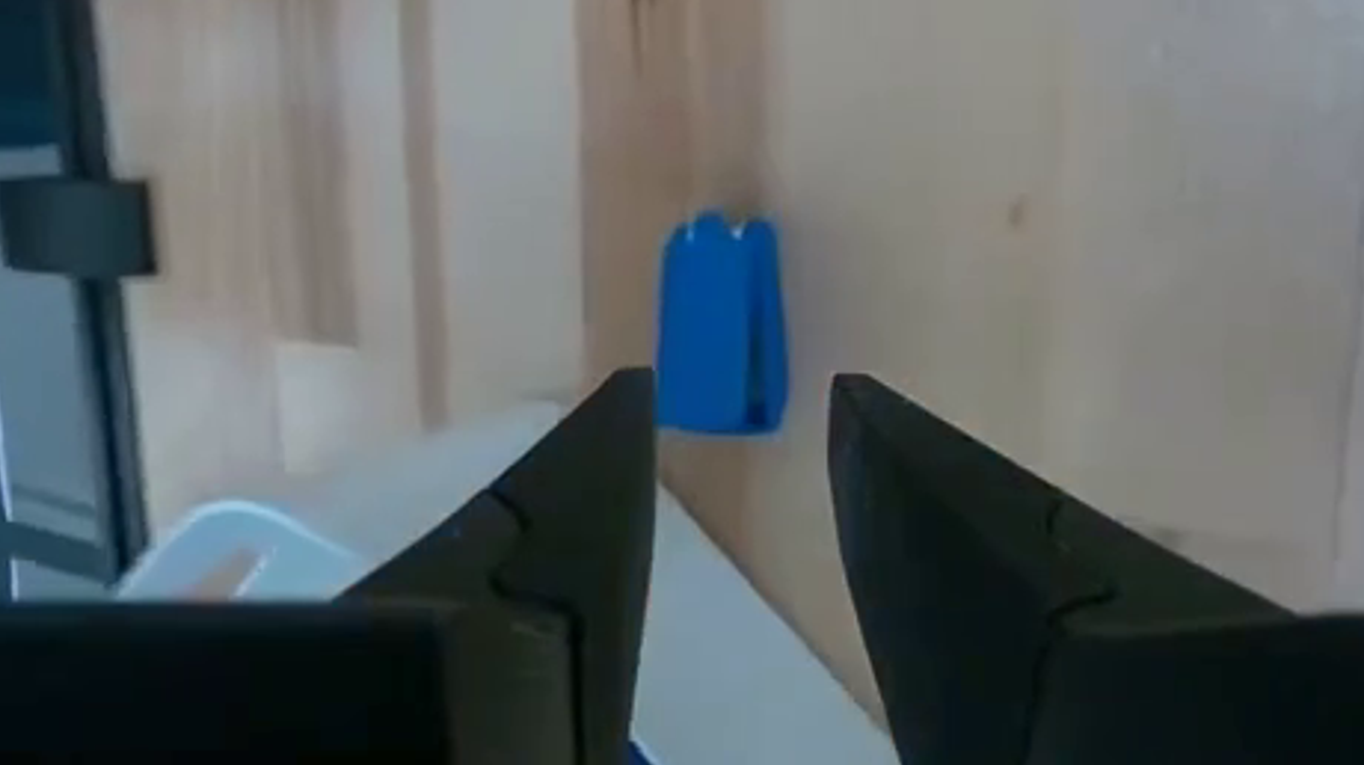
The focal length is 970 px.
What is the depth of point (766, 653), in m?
0.186
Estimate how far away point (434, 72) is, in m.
0.207
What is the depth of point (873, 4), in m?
0.168
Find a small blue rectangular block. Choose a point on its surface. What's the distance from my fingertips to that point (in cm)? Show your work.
Where the fingertips would meet: pixel (749, 410), depth ≈ 10.9 cm
Small blue rectangular block: pixel (719, 327), depth ≈ 16.7 cm
Forward = object depth − fingertip depth = 16.7 − 10.9 = 5.8 cm
Right of the fingertips ≈ 0.0 cm
Down from the fingertips ≈ -0.4 cm
Total distance = √(forward² + right² + down²) = √(5.8² + 0.0² + (-0.4)²) = 5.8 cm
